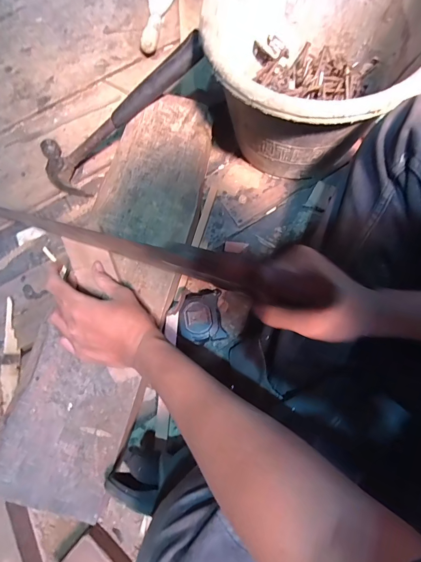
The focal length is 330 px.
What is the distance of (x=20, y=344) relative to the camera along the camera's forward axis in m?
0.484

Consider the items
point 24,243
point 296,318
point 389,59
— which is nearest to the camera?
point 296,318

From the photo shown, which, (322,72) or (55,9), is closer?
(322,72)

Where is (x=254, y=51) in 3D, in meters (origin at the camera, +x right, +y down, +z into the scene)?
(0.070, -0.362, 0.516)

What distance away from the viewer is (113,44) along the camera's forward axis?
0.617m

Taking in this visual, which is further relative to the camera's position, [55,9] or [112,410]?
[55,9]

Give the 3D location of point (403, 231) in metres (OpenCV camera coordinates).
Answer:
(0.199, -0.051, 0.336)

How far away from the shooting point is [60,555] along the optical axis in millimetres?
426

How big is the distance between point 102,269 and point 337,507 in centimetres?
33.0

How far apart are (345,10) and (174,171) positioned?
0.339 m

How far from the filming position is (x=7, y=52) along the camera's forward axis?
617 mm

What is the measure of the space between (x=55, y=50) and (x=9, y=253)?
40.4cm

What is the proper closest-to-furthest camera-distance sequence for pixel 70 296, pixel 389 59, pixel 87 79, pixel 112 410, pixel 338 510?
1. pixel 338 510
2. pixel 70 296
3. pixel 112 410
4. pixel 389 59
5. pixel 87 79

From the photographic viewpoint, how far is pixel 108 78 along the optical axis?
23.76 inches

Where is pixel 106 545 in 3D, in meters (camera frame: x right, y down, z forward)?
(-0.133, 0.338, 0.417)

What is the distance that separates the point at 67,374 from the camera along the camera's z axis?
0.399 m

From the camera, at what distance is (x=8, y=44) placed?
0.623 metres

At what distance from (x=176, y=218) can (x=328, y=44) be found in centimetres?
37.7

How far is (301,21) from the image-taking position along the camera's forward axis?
500 millimetres

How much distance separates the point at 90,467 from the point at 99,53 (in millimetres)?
688

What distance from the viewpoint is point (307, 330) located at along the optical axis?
10.46 inches

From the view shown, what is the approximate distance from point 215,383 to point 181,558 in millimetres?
124
